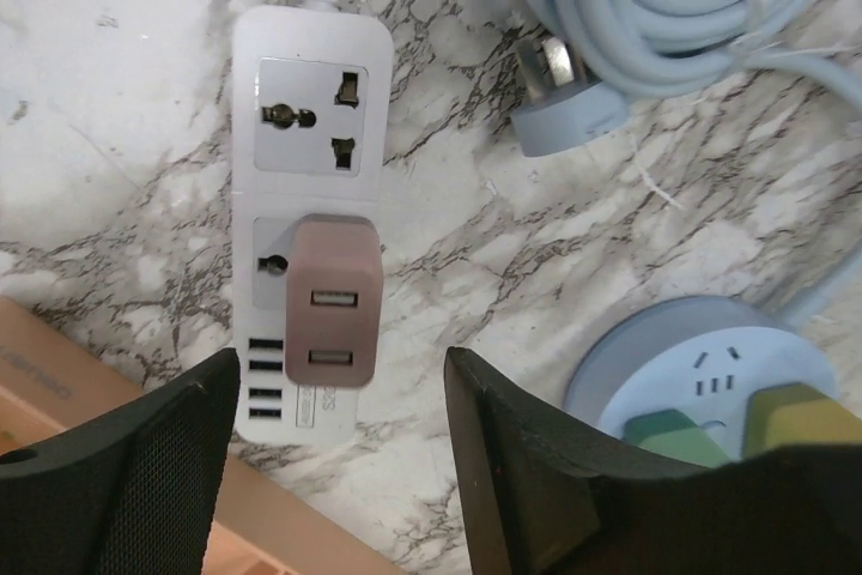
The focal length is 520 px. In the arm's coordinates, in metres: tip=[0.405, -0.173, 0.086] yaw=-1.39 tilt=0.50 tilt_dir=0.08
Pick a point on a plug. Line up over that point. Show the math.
Plug: pixel (576, 110)
Where the gripper would land: (342, 358)
Gap right in the picture: about 0.074 m
Gap up in the picture: about 0.067 m
Picture right, in the arm's axes = (cos(yaw), sin(yaw)) = (cos(-1.39), sin(-1.39)) = (0.180, -0.984)
Picture up, in the arm's axes = (-sin(yaw), cos(yaw)) = (0.984, 0.180)
Move = gap right * picture right + gap up * picture up = 0.074 * (0.180, -0.984) + 0.067 * (0.984, 0.180) = (0.079, -0.061) m
New position = tip + move = (0.405, -0.173) + (0.079, -0.061) = (0.484, -0.234) m
Distance to move = sqrt(0.079^2 + (-0.061)^2) = 0.100 m
Lined up already (within 0.02 m)? 0.100 >= 0.02, so no
